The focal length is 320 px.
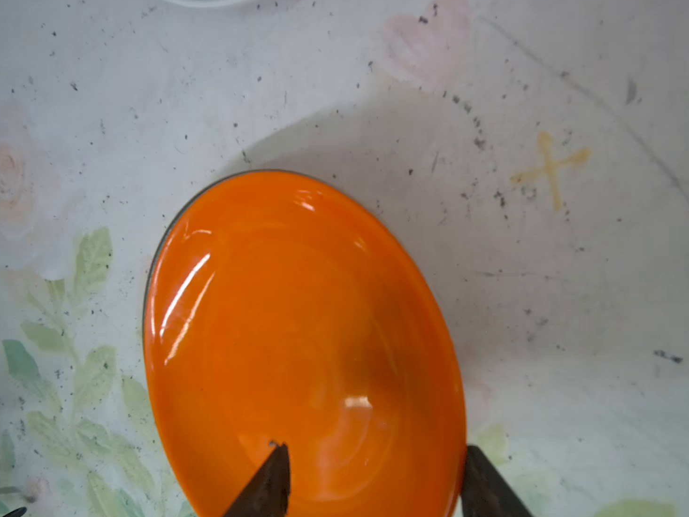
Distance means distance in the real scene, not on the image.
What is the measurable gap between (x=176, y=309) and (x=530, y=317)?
0.164 meters

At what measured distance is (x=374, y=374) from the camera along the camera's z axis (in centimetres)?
13.0

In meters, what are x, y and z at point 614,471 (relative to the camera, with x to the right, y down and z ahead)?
(0.104, 0.076, 0.106)

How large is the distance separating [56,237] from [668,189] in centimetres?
32.1

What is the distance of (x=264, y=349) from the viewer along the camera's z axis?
156 mm

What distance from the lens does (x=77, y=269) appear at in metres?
0.220

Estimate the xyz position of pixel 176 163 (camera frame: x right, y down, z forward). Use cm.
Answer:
(-8.8, -4.6, 18.1)

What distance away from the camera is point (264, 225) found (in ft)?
0.470

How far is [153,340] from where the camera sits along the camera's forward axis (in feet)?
0.544

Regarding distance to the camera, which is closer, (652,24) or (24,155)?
(652,24)

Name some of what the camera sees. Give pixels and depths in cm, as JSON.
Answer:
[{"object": "orange plate", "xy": [298, 327], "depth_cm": 14.6}]

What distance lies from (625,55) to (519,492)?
15.7 centimetres

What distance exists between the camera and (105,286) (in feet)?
0.692

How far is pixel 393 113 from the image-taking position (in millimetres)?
133

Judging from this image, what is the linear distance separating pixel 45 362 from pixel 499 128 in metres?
0.321

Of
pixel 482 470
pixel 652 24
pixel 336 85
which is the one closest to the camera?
pixel 482 470

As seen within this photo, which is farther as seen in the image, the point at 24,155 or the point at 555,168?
the point at 24,155

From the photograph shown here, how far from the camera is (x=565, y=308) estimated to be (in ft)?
0.362
